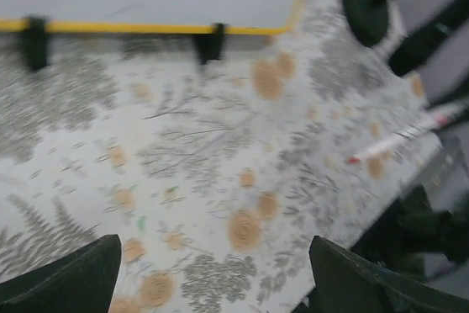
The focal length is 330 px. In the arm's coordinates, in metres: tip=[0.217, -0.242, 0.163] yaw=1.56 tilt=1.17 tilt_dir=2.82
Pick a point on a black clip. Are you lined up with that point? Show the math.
Black clip: at (35, 38)
Spot straight below the gripper: (116, 252)
Error right in the image ≈ -0.074 m
Error up in the image ≈ 0.133 m
Image right, in the arm's axes = (cos(yaw), sin(yaw)) = (cos(1.56), sin(1.56)) = (0.011, 1.000)
Image up, in the arm's axes = (-sin(yaw), cos(yaw)) = (-1.000, 0.011)
Move = error right × image right + error up × image up = -0.074 × (0.011, 1.000) + 0.133 × (-1.000, 0.011) = (-0.134, -0.073) m
Target = tip + move = (0.217, -0.242) + (-0.134, -0.073) = (0.083, -0.315) m
Distance to move = √((-0.134)² + (-0.073)²) = 0.153 m
Lined up (within 0.02 m)? 0.153 ≥ 0.02, so no
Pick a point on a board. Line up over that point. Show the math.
Board: at (113, 15)
Spot straight below the gripper: (116, 252)
Error right in the image ≈ -0.029 m
Error up in the image ≈ 0.168 m
Image right, in the arm's axes = (cos(yaw), sin(yaw)) = (cos(1.56), sin(1.56)) = (0.011, 1.000)
Image up, in the arm's axes = (-sin(yaw), cos(yaw)) = (-1.000, 0.011)
Move = error right × image right + error up × image up = -0.029 × (0.011, 1.000) + 0.168 × (-1.000, 0.011) = (-0.168, -0.027) m
Target = tip + move = (0.217, -0.242) + (-0.168, -0.027) = (0.049, -0.269) m
Distance to move = √((-0.168)² + (-0.027)²) = 0.170 m
Already lined up (within 0.02 m)? 0.170 ≥ 0.02, so no
